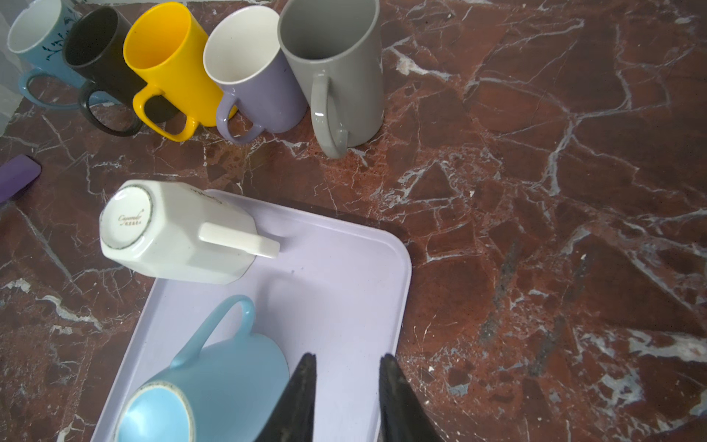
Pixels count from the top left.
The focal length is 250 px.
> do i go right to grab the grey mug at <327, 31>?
No.
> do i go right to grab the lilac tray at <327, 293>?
No.
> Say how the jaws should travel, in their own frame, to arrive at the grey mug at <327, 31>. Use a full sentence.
It's 1.1 cm to the left, 13.1 cm up and 21.3 cm forward in the gripper's frame.
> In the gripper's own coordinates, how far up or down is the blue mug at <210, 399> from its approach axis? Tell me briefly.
Move the gripper 7.9 cm down.
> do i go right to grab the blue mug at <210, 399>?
No.
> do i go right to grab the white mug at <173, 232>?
No.
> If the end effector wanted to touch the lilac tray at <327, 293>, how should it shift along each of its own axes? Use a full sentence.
Move the gripper 1.4 cm to the left, 8.5 cm down and 13.2 cm forward.
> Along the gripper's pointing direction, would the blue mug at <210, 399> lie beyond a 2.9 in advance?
No.
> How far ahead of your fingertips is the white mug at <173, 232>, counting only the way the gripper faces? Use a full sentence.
Ignoring sideways offset, the white mug at <173, 232> is ahead of the fingertips along the approach axis by 10.1 cm.
